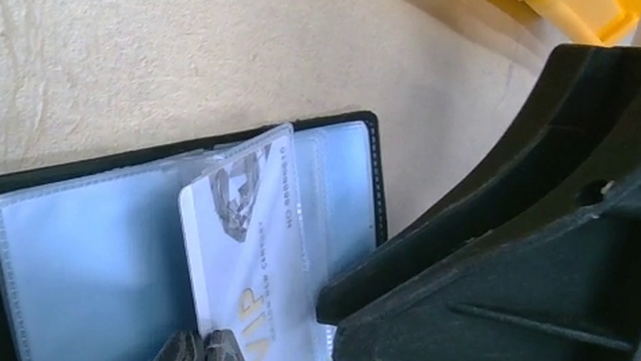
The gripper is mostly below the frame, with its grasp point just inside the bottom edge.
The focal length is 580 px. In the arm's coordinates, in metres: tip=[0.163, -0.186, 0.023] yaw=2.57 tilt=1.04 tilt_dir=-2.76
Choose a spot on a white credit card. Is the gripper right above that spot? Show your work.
White credit card: pixel (253, 295)
Where the gripper would land: (164, 334)
Error right in the picture ≈ 0.019 m
Error up in the picture ≈ 0.011 m
Picture right, in the arm's axes = (cos(yaw), sin(yaw)) = (cos(2.57), sin(2.57)) = (-0.841, 0.541)
Picture up, in the arm's axes = (-sin(yaw), cos(yaw)) = (-0.541, -0.841)
Move = error right × picture right + error up × picture up = 0.019 × (-0.841, 0.541) + 0.011 × (-0.541, -0.841) = (-0.022, 0.001) m
New position = tip + move = (0.163, -0.186) + (-0.022, 0.001) = (0.141, -0.185) m
Length of the move = √((-0.022)² + 0.001²) = 0.022 m
Lined up (within 0.02 m)? 0.022 ≥ 0.02, so no
